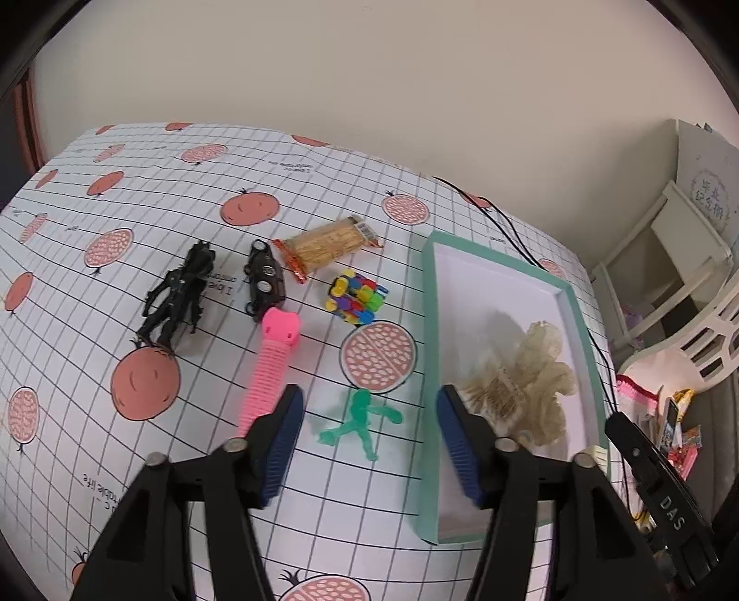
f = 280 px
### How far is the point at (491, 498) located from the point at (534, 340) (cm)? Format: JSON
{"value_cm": 20.4}

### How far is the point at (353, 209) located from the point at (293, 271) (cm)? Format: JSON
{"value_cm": 12.5}

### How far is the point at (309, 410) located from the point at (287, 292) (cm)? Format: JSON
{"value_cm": 10.5}

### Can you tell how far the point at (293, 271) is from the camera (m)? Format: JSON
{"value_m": 0.255}

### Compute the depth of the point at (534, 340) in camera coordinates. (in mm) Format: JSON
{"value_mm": 225}

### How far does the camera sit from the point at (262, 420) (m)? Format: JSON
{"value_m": 0.083}

